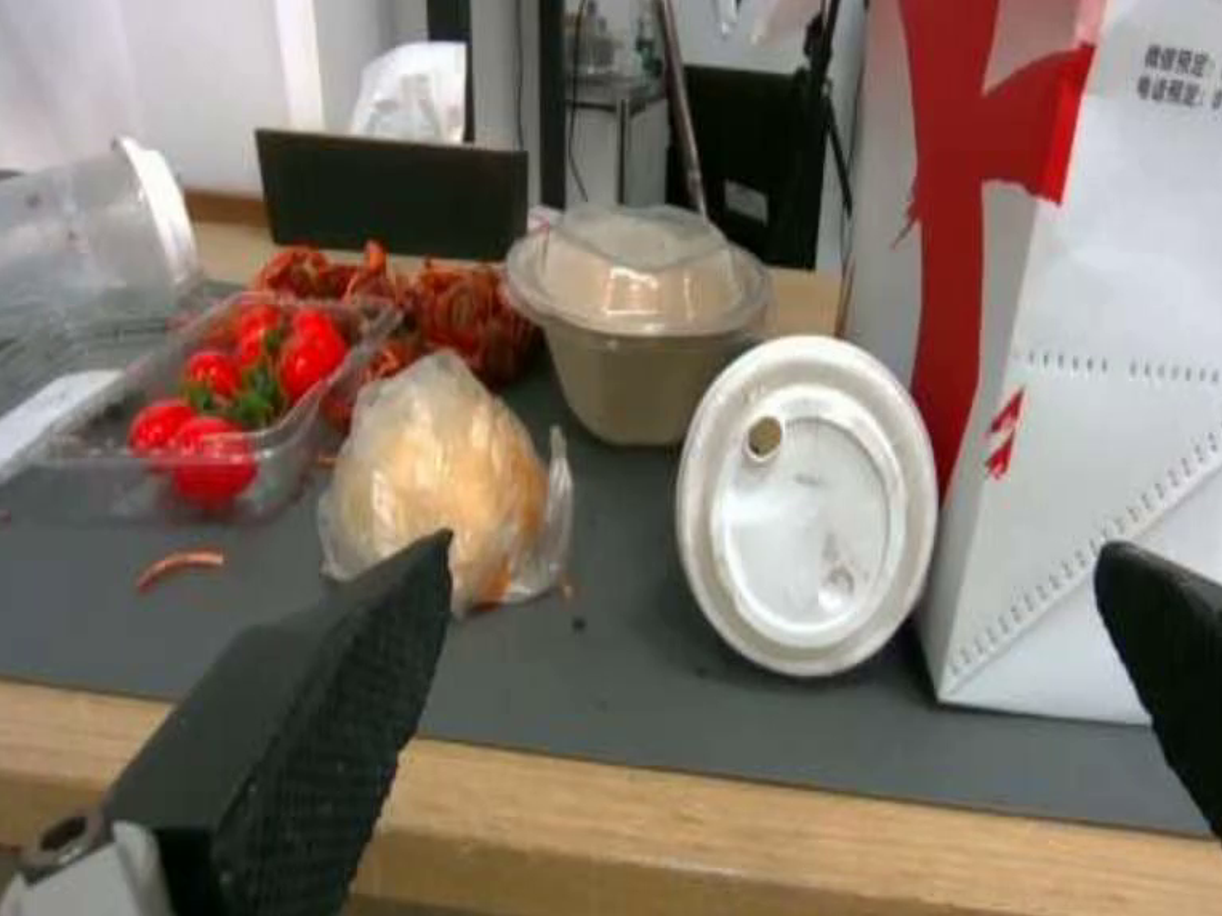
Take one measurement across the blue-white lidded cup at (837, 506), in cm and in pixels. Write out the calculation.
True size ≈ 9.0 cm
Opposite edges: (675, 506), (937, 506)
Size in pixels = 937 - 675 = 262 px
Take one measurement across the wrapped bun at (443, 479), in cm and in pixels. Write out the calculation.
True size ≈ 9.9 cm
Opposite edges: (341, 450), (569, 516)
Size in pixels = √((569 - 341)² + (516 - 450)²) = 237 px
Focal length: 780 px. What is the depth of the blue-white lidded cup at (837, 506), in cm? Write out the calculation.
Distance = focal length × true size / size in pixels = 780 × 9.0 / 262 = 26.8 cm
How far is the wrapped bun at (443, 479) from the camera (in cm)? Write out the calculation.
Distance = focal length × true size / size in pixels = 780 × 9.9 / 237 = 32.6 cm
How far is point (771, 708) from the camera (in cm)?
26.7
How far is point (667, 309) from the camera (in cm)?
39.3
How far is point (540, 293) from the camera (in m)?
0.385
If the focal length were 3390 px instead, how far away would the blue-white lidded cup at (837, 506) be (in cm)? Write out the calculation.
Distance = focal length × true size / size in pixels = 3390 × 9.0 / 262 = 116.5 cm
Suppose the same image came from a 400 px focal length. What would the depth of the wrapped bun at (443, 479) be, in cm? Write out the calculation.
Distance = focal length × true size / size in pixels = 400 × 9.9 / 237 = 16.7 cm
